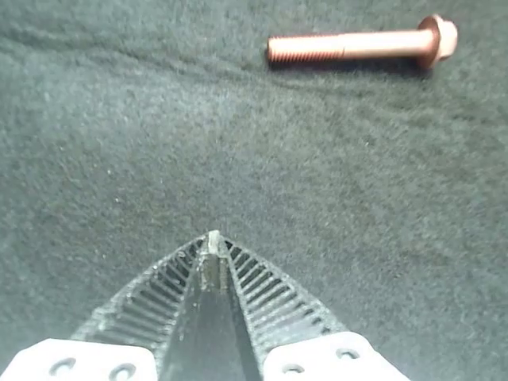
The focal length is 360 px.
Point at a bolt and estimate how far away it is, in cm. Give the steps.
Position in the image: (361, 44)
Edge pixels: (268, 65), (457, 38)
Size in the image = sqrt((457 - 268)**2 + (65 - 38)**2) = 191 px
Physical size ~ 8.3 cm
Depth = focal length * physical size / size in the image = 360 * 8.3 / 191 = 15.6 cm
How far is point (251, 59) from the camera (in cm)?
15.4
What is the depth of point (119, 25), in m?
0.150
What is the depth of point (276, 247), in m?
0.147
